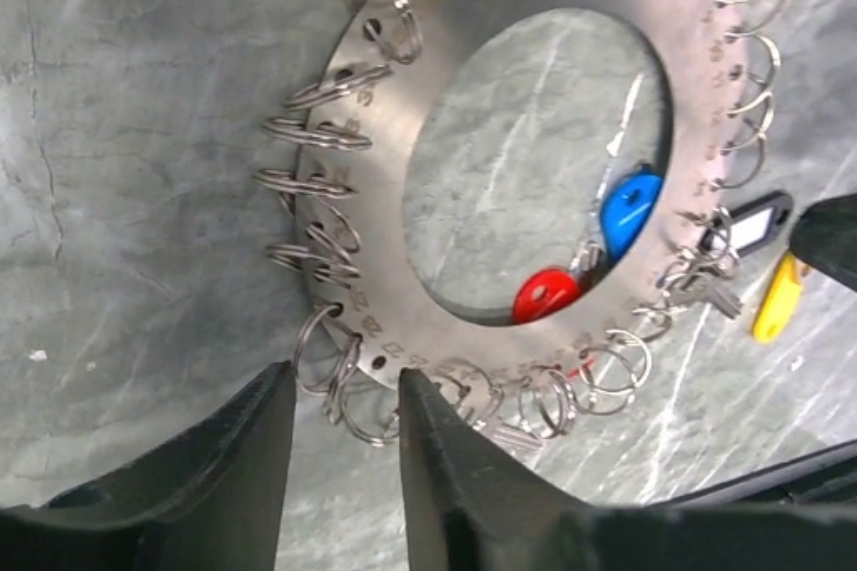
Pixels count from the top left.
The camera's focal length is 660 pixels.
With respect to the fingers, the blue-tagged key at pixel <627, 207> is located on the right.
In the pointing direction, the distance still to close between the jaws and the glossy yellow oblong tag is 9.3cm.
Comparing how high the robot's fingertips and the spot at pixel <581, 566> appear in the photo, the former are higher.
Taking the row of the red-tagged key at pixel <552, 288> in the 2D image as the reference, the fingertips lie below it.
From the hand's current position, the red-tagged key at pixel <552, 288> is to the right.
